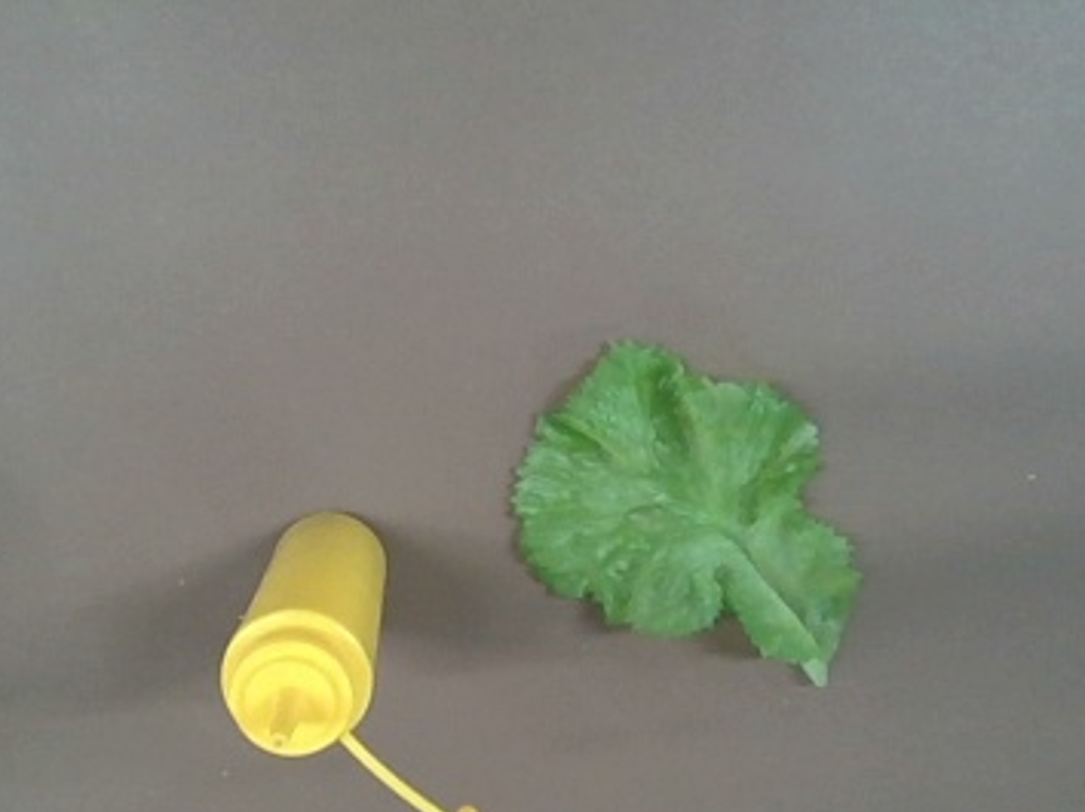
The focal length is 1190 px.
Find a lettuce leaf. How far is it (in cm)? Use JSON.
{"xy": [657, 497], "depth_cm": 49.0}
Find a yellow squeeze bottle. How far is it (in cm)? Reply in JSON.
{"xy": [295, 678], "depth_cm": 35.7}
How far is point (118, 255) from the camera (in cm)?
47.1
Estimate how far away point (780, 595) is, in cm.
50.4
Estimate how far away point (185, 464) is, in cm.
49.2
